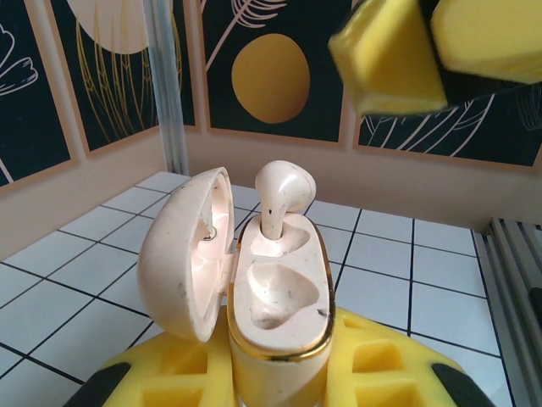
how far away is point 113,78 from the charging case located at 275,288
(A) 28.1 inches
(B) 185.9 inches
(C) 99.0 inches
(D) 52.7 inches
A
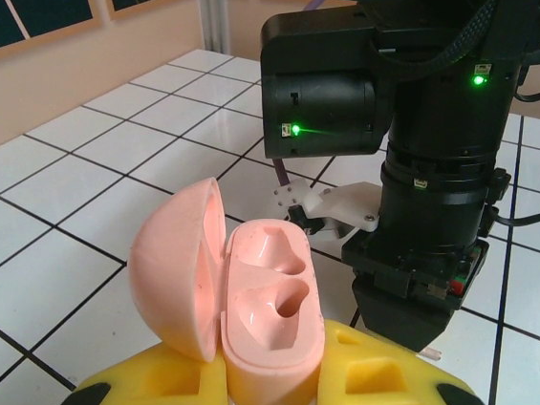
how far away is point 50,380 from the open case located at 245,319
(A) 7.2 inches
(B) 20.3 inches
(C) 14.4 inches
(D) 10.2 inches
D
